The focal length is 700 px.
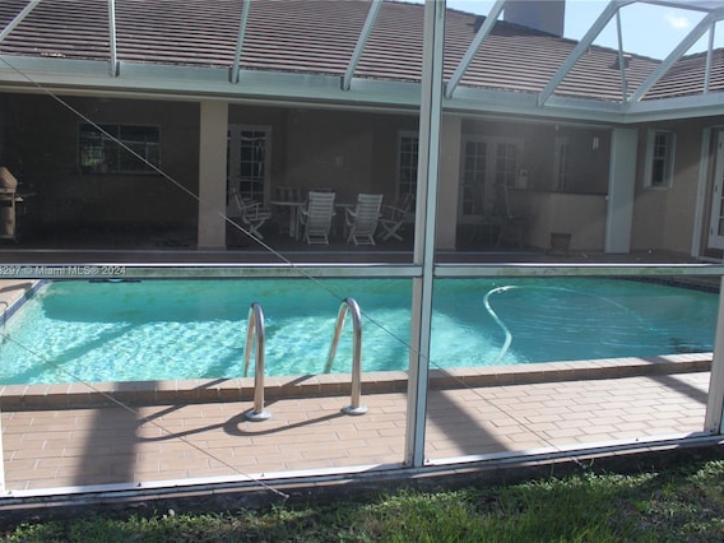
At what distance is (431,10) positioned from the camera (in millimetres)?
2610

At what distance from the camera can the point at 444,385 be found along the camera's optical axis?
4127 millimetres

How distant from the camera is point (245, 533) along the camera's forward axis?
2402mm

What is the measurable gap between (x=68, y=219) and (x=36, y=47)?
4.59 m

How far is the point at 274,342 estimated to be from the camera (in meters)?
6.32

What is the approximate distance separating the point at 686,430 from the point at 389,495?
179cm

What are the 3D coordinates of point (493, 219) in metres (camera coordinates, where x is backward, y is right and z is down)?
(-11.99, 2.27, -0.89)

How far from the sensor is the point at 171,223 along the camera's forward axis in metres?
13.0

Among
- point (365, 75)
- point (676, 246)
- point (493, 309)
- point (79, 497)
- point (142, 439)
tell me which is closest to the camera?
point (79, 497)

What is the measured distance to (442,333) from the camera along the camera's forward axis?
685cm

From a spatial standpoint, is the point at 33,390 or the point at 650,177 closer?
the point at 33,390

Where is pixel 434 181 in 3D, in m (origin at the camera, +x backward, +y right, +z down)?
(-2.66, 0.28, -0.34)

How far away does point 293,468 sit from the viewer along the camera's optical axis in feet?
9.52

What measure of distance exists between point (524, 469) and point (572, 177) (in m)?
11.2

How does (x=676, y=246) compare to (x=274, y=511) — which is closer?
(x=274, y=511)

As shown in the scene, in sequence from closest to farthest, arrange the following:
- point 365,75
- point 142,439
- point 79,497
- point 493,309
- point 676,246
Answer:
point 79,497
point 142,439
point 493,309
point 365,75
point 676,246

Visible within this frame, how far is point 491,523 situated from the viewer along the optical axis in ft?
8.15

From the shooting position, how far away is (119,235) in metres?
11.5

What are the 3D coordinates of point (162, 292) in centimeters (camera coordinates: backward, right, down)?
(-780, -222, 23)

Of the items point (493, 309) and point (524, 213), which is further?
point (524, 213)

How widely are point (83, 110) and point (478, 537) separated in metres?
12.5

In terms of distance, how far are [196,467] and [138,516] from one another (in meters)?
0.44

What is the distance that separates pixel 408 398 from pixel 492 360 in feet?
11.5
